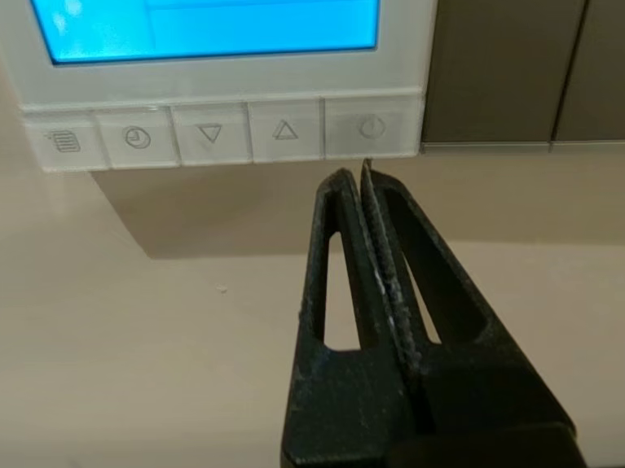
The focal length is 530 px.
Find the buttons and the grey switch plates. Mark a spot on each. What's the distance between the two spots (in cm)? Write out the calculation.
Buttons: pixel (222, 134), depth: about 11.1 cm
Grey switch plates: pixel (580, 25), depth: about 9.8 cm
Difference across the image: about 7.1 cm
Depth difference = 11.1 - 9.8 = 1.3 cm
Straight-line distance = sqrt(difference across the image^2 + depth difference^2) = sqrt(7.1^2 + 1.3^2) = 7.2 cm
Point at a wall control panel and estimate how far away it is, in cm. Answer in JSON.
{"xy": [408, 16], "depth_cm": 9.6}
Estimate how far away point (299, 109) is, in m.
0.108
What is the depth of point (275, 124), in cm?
11.0
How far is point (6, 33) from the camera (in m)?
0.098
